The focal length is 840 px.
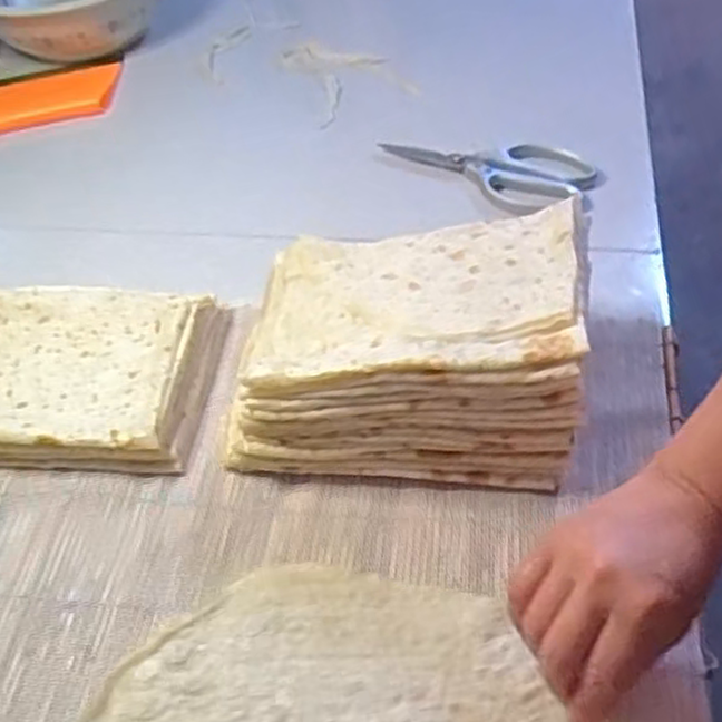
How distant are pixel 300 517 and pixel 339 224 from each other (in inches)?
12.59

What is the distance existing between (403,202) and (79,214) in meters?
0.294

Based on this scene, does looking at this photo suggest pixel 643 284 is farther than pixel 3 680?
Yes

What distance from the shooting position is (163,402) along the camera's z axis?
57.3cm

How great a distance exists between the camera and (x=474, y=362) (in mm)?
494

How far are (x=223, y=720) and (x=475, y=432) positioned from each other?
0.737 ft

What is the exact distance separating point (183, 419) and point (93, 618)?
0.490ft

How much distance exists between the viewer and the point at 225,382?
63.1 cm

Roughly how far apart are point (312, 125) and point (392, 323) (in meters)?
0.396

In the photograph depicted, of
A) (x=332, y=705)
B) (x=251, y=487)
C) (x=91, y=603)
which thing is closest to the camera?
(x=332, y=705)

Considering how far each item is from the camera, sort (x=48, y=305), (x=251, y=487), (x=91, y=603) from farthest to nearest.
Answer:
(x=48, y=305)
(x=251, y=487)
(x=91, y=603)

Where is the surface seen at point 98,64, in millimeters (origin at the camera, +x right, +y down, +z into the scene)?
(-287, -323, 942)

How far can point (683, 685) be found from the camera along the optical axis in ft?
1.511

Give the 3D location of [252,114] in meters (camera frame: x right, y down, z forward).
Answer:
(-0.109, -0.246, 0.860)

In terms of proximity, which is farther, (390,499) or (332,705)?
(390,499)

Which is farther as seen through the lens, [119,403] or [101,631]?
[119,403]

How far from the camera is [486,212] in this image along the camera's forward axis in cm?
77.7

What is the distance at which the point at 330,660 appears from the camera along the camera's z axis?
479mm

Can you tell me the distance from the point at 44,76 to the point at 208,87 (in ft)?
0.595

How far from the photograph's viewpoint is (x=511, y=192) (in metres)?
0.773

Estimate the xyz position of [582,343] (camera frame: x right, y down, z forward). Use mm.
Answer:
(126, -9, 479)

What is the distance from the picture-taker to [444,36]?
1.978m

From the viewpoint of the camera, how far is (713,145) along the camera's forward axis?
2.327 meters
